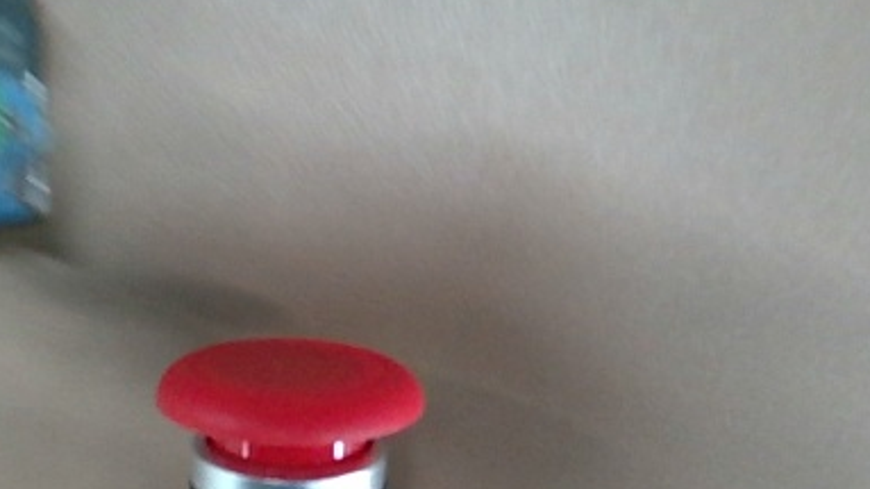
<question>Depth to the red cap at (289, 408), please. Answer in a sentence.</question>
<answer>The red cap at (289, 408) sits 0.118 metres from the camera.</answer>
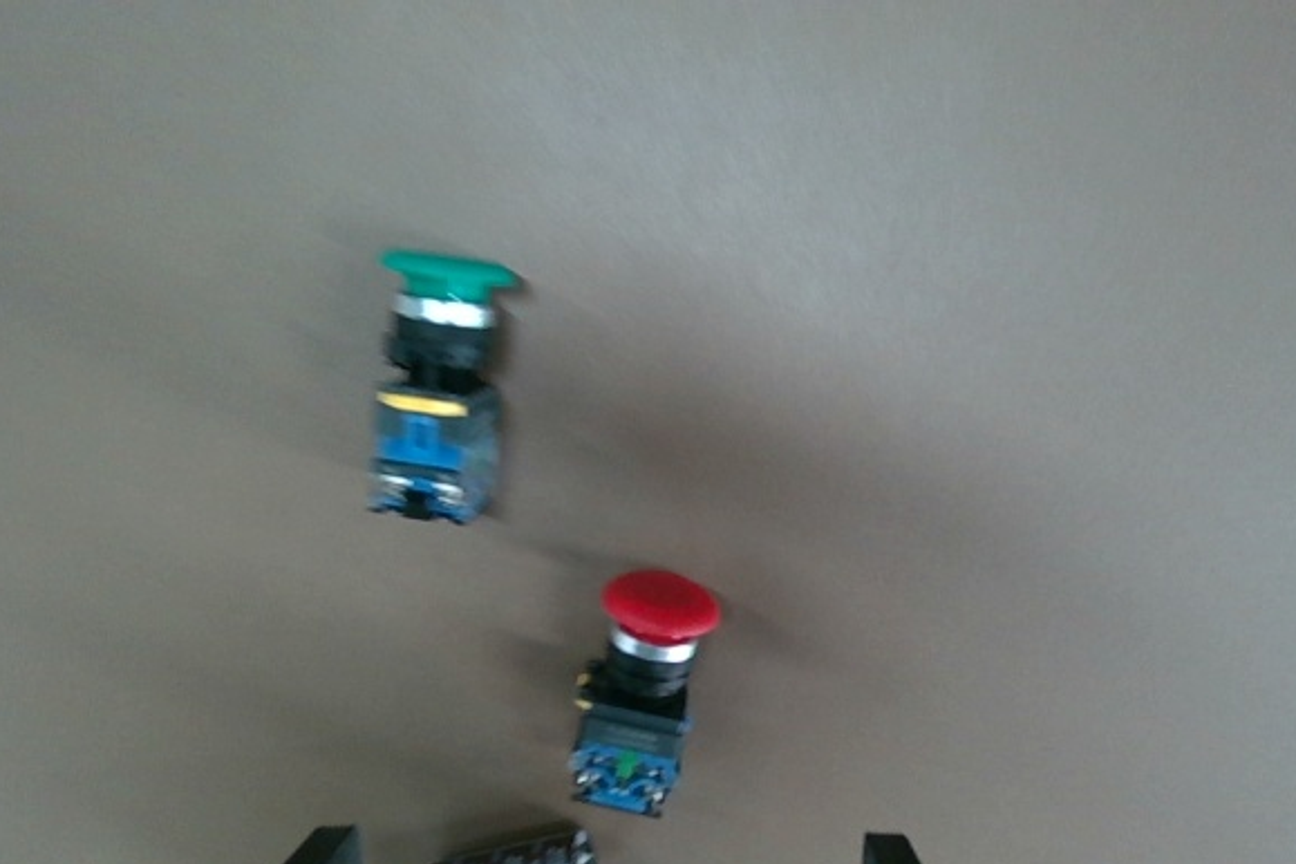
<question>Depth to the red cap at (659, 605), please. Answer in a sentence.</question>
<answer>The red cap at (659, 605) sits 0.280 metres from the camera.</answer>
